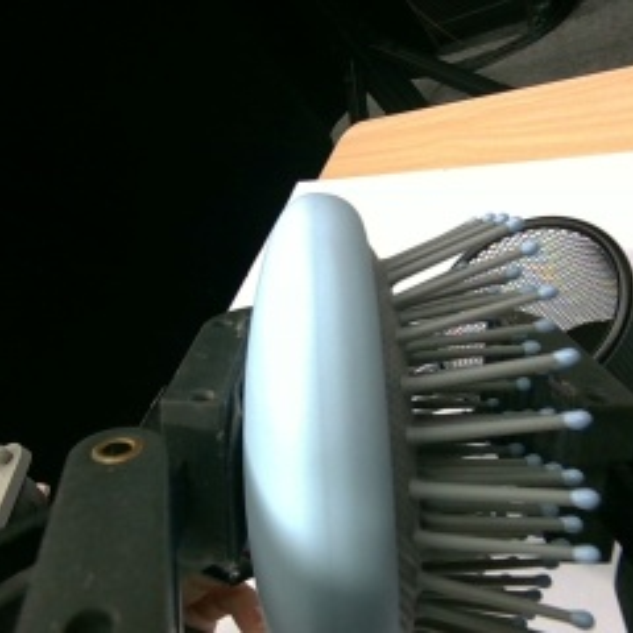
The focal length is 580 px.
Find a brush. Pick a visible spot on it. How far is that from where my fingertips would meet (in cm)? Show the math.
Where the fingertips would meet: at (370, 348), depth ≈ 11.2 cm
Brush: at (415, 518), depth ≈ 7.6 cm
Forward = object depth - fingertip depth = 7.6 - 11.2 = -3.6 cm
Right of the fingertips ≈ 0.3 cm
Down from the fingertips ≈ 2.0 cm
Total distance = √(forward² + right² + down²) = √((-3.6)² + 0.3² + 2.0²) = 4.1 cm
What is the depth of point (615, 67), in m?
1.301
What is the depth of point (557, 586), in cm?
26.8
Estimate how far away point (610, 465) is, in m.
0.076
